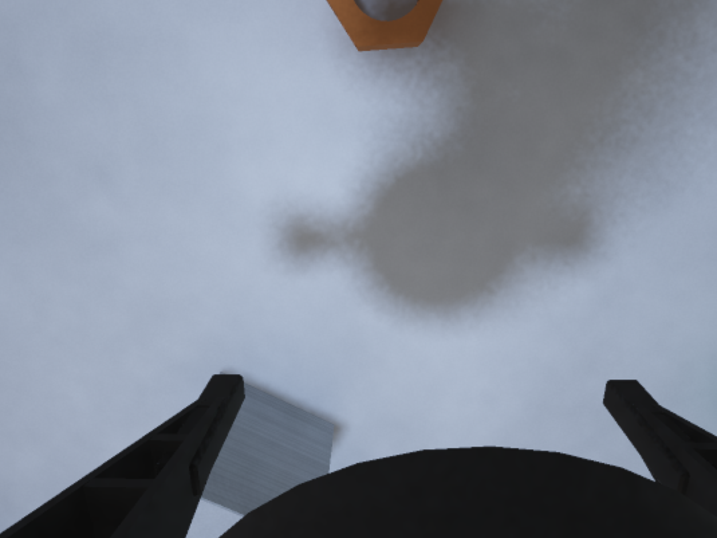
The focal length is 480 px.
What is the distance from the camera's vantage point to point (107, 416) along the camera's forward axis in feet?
0.79

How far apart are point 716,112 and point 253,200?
0.614 feet

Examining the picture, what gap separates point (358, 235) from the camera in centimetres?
20.5

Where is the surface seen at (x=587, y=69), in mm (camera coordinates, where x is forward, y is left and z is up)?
(180, -87, 76)

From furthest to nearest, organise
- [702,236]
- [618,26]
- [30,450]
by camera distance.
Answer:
[30,450]
[702,236]
[618,26]

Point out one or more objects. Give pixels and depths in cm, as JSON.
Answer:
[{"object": "nut", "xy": [398, 31], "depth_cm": 15.9}]

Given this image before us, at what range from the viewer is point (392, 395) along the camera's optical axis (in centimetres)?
23.2

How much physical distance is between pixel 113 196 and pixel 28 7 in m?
0.07

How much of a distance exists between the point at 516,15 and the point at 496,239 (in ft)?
0.28

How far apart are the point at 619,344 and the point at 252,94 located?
19.4cm

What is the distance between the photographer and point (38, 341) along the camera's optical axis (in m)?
0.23

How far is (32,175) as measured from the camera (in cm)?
20.0

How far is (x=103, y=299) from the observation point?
8.58 inches

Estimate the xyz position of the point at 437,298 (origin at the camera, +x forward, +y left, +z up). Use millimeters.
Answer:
(214, -35, -13)

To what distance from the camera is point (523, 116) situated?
0.612ft

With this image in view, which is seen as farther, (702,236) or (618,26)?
(702,236)

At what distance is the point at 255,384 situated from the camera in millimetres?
232
